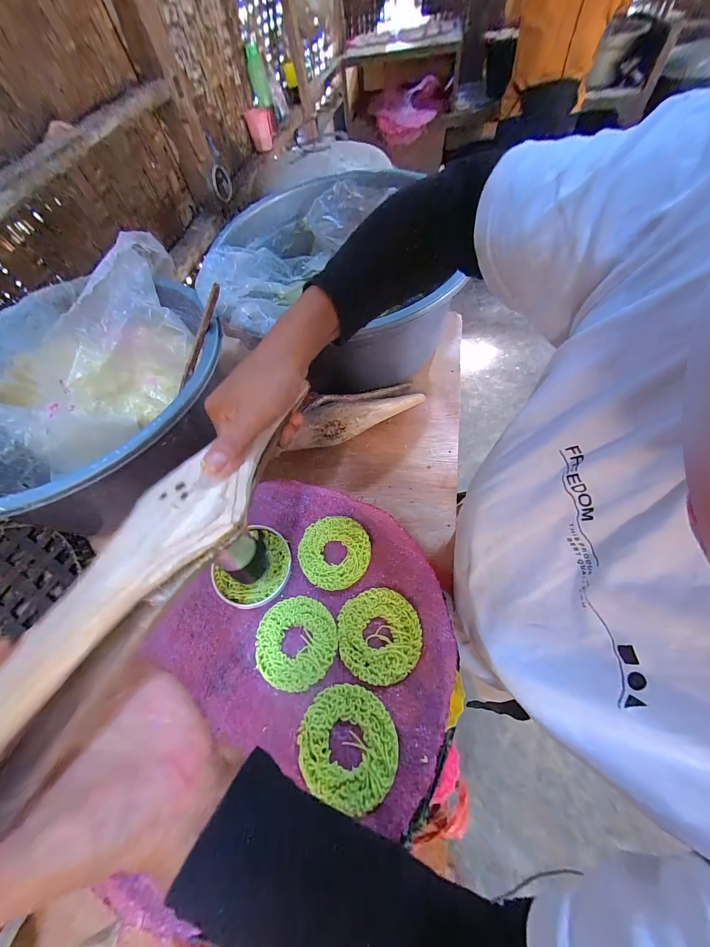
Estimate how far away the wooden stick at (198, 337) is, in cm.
41.6
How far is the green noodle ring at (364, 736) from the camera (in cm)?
25.4
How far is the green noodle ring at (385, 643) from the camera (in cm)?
29.4
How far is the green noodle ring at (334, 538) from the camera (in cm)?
34.0
